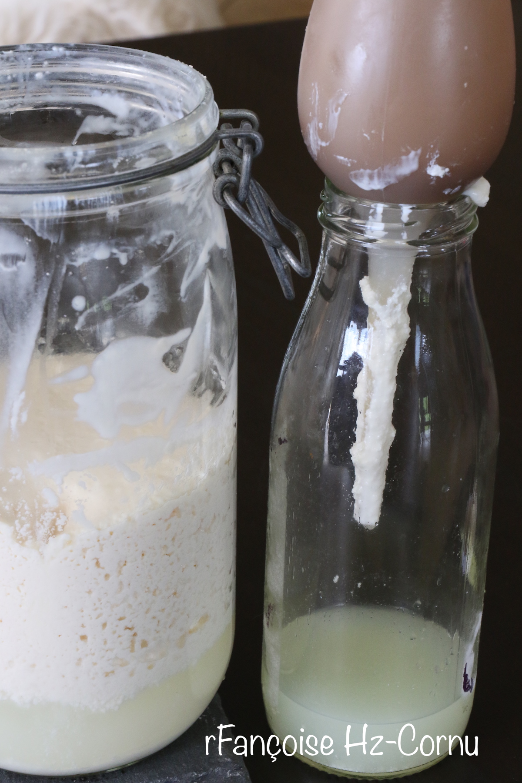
Along the camera's viewing axis, the metal clamp closure @ (x=254, y=195) is 456 millimetres out.
The depth of the bottle mouth @ (x=396, y=221) is 434 millimetres.
From the viewpoint of this photo, the spot at pixel (x=36, y=663) is 455 millimetres away.
The direct distance between the bottle mouth @ (x=396, y=221) and the metal clamp closure @ (x=254, y=195) works out to 50 millimetres.
The spot at pixel (x=276, y=638) is more remote from the camera than the spot at pixel (x=326, y=55) by 93 millimetres.
From the spot at pixel (x=276, y=638) to the spot at pixel (x=326, y=55) it is 205 millimetres.
